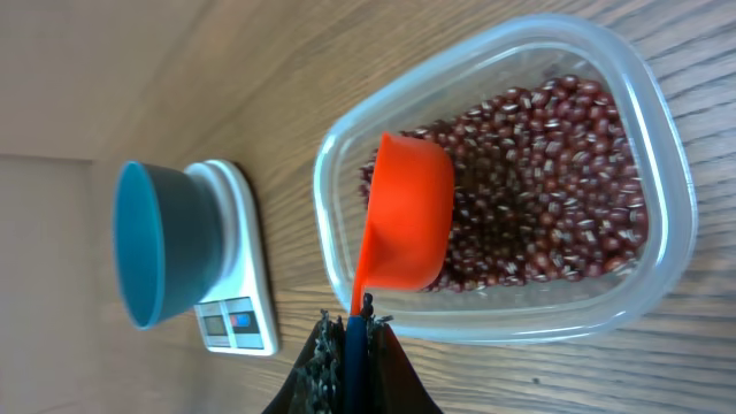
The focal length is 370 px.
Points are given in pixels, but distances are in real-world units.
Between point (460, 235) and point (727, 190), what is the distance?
11.0 cm

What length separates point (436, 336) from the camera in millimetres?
164

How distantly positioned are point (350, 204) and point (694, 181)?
0.526 ft

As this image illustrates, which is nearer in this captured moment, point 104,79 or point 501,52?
point 501,52

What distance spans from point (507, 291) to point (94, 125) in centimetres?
88.9

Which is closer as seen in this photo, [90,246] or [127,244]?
[127,244]

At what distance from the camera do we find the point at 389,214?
13.2cm

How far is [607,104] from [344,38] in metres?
0.214

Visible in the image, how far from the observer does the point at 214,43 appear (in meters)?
0.466

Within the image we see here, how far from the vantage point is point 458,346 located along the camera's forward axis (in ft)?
0.776

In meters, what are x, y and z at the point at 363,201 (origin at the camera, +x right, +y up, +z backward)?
(-0.001, 0.002, -0.224)

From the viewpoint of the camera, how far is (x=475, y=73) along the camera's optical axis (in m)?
0.156

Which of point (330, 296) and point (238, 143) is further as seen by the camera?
point (238, 143)

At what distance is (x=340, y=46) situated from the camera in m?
0.305

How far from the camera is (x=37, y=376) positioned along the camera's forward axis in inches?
34.81

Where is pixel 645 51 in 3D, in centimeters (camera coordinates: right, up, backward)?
(12.6, 6.9, -16.6)

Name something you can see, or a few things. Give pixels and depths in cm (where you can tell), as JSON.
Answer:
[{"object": "orange scoop", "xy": [408, 213], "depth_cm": 13.3}, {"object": "clear tub", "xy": [673, 173]}, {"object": "beans", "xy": [541, 173], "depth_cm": 17.5}]

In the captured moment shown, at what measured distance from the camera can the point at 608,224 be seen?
151mm
